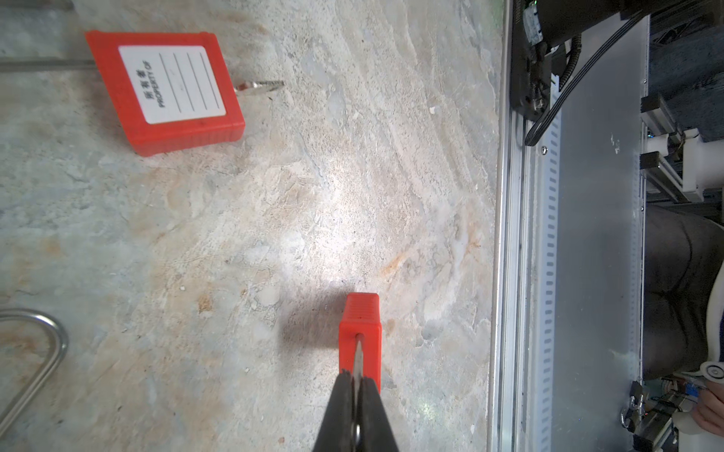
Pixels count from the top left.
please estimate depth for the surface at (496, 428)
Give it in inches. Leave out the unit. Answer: 10.3
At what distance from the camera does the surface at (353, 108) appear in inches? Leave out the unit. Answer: 6.9
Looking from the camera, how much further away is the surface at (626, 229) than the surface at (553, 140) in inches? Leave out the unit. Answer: 6.2
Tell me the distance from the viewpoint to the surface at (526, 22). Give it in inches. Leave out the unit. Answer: 10.6
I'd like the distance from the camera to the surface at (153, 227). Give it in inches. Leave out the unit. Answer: 4.6
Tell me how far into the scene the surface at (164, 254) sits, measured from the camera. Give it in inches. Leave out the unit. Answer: 4.7
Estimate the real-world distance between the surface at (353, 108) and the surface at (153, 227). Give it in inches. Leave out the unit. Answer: 5.3
